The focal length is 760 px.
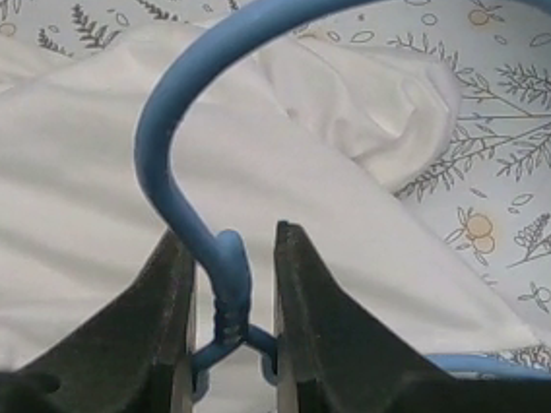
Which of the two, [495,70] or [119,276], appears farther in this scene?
[495,70]

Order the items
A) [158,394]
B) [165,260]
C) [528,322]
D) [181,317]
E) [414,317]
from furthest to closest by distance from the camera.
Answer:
[528,322]
[414,317]
[165,260]
[181,317]
[158,394]

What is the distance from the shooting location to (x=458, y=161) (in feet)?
1.070

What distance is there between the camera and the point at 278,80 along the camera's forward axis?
0.310 metres

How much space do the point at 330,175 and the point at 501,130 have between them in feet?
0.275

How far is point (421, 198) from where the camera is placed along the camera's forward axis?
32.1 centimetres

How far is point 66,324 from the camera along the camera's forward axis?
0.303 meters

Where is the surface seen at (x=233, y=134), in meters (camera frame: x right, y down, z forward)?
(-0.016, -0.028, 0.298)

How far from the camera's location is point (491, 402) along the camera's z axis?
0.034 m

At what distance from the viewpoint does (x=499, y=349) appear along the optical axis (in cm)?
28.8

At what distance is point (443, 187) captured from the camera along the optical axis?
0.323m

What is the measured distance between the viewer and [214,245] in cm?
11.5

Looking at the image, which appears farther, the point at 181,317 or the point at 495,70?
the point at 495,70

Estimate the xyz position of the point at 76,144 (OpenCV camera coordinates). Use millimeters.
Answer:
(-80, -25, 304)

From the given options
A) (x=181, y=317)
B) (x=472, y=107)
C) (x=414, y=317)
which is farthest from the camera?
(x=472, y=107)

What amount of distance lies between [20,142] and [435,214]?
17.2 cm

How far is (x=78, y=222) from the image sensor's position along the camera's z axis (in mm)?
306

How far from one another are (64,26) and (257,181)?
0.410ft

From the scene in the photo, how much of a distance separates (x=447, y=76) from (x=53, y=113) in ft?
0.550

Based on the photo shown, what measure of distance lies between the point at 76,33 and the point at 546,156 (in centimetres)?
21.5

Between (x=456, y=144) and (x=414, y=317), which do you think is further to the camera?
(x=456, y=144)

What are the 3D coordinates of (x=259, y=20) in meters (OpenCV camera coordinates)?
(-0.002, -0.020, 0.081)

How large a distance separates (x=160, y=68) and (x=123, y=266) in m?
0.081
